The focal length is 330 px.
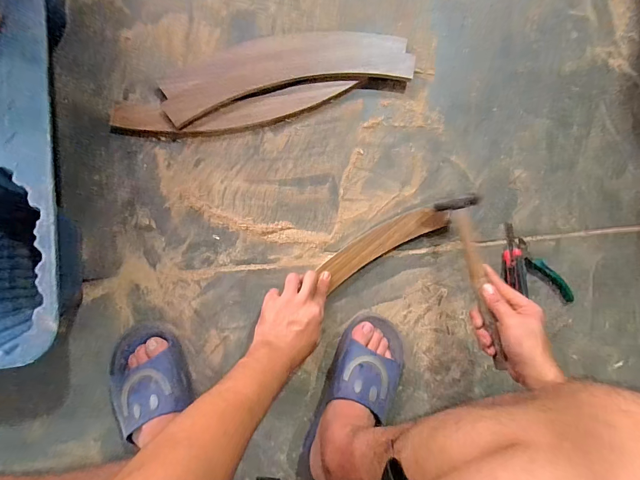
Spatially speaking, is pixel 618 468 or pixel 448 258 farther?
pixel 448 258

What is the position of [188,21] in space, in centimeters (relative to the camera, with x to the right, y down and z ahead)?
(-23.2, -38.6, 57.6)

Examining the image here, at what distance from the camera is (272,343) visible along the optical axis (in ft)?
1.469

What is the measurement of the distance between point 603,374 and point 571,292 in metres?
0.166

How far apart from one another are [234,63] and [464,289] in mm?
576

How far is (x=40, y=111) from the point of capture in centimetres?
41.6

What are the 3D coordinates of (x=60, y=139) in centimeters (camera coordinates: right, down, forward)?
(-43.2, -16.8, 54.4)

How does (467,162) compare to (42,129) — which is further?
(467,162)

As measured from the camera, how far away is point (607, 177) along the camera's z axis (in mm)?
627

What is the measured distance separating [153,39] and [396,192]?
50.4cm

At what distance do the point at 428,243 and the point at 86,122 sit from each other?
2.053ft

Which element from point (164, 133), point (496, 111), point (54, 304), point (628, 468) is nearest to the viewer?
point (628, 468)

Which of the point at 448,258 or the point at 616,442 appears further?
the point at 448,258

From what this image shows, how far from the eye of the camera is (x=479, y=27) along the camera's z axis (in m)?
0.623

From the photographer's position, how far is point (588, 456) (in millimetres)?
173

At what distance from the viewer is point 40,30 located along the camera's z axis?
42.2 centimetres

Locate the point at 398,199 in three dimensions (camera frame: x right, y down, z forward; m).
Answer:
(0.142, -0.073, 0.593)

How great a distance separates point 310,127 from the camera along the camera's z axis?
58.3 cm

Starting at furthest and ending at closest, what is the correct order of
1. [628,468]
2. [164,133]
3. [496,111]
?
[496,111], [164,133], [628,468]

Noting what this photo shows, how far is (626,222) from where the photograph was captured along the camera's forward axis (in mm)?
636

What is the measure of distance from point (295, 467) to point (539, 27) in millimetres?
915

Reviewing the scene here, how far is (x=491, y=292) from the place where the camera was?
48.6 centimetres

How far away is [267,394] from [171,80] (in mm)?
530
